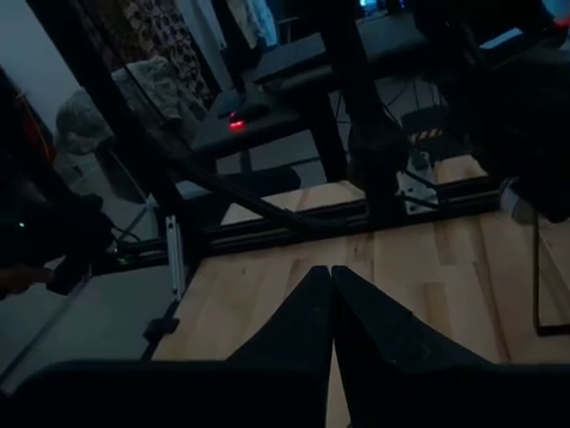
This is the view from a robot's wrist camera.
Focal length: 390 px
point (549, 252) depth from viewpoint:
0.307 metres
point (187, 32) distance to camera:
3.542 metres
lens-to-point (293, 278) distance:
0.613 metres
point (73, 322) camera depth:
2.160 metres
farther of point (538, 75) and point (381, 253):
point (381, 253)
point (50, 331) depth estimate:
2.174 metres
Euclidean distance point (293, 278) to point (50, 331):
2.126 metres
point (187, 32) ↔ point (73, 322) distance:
2.671 metres
